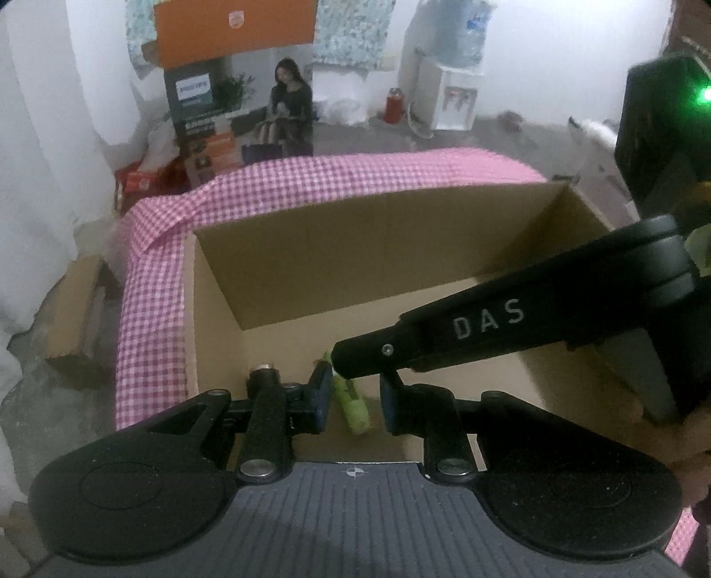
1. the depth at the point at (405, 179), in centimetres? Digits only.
36.5
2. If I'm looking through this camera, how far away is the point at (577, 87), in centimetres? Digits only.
148.6
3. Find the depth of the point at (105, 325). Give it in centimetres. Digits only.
66.3
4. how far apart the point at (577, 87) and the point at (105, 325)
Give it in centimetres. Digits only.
261.2
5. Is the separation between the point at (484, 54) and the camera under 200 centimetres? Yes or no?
Yes.
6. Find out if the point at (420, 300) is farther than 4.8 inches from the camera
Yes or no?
Yes.
